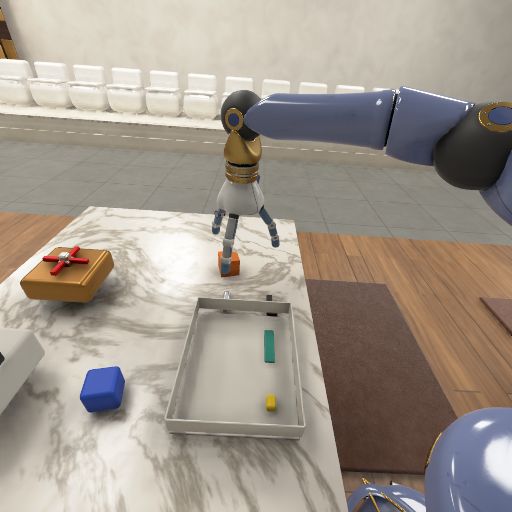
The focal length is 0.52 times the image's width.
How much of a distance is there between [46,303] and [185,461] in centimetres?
41.8

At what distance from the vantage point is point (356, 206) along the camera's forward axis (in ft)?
9.960

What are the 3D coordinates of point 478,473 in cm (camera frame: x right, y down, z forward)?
(25.0, 24.4, 30.9)

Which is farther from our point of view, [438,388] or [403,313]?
[403,313]

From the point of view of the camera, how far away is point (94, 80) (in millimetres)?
4540

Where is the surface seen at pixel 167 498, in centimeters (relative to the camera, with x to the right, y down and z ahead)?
(-10.4, 28.5, 32.4)

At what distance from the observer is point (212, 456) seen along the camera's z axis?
36.1 centimetres

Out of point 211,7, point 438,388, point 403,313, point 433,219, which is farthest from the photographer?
point 211,7

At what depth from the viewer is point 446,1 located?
5065 millimetres

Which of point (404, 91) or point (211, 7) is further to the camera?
point (211, 7)

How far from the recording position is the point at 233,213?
1.644 feet

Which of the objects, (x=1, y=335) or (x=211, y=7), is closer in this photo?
(x=1, y=335)

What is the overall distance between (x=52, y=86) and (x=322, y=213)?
4.781 m

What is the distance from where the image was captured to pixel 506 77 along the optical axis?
18.784 ft

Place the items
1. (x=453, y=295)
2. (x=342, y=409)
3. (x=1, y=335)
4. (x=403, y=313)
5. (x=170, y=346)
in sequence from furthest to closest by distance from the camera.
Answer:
1. (x=453, y=295)
2. (x=403, y=313)
3. (x=342, y=409)
4. (x=170, y=346)
5. (x=1, y=335)

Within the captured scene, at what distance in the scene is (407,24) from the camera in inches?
207.30

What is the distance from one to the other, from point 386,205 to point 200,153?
8.952 feet

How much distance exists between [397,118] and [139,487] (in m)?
0.540

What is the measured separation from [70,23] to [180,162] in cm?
438.7

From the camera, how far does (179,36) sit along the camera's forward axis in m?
5.444

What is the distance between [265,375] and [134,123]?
4.468 m

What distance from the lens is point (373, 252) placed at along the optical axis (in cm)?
228.4

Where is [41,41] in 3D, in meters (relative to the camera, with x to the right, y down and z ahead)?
(-4.308, -4.308, 5.537)
